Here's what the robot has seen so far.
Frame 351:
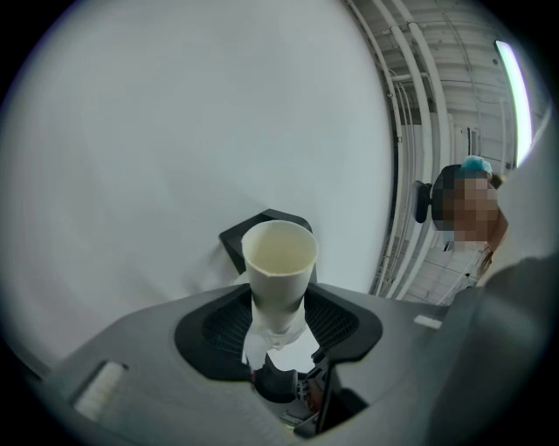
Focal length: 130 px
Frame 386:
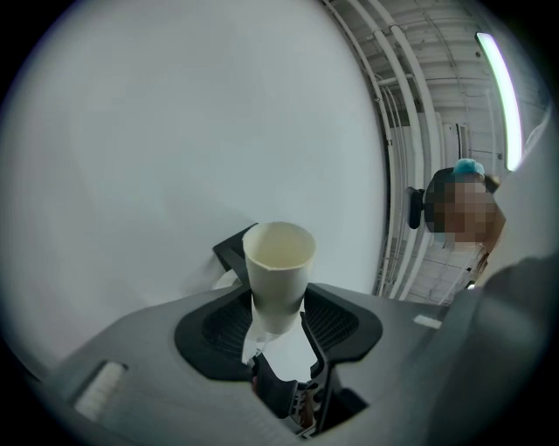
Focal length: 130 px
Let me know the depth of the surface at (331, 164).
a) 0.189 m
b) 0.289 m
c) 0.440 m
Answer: c) 0.440 m
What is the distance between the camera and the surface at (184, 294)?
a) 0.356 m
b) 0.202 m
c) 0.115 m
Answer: b) 0.202 m
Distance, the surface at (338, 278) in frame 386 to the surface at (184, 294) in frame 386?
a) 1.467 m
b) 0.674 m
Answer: b) 0.674 m
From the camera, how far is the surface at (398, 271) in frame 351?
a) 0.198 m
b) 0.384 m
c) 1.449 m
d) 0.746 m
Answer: c) 1.449 m
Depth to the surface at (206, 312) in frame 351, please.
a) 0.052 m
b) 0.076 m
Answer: a) 0.052 m
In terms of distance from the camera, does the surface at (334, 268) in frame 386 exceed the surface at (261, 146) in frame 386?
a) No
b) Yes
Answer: b) Yes
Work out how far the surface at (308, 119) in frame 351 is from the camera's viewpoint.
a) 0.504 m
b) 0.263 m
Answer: b) 0.263 m
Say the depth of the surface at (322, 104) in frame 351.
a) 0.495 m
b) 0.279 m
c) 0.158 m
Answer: b) 0.279 m
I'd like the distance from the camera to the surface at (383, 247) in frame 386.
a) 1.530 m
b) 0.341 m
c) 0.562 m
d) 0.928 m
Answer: a) 1.530 m
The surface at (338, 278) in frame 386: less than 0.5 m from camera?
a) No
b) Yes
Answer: a) No
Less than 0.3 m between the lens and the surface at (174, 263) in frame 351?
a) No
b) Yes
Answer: b) Yes
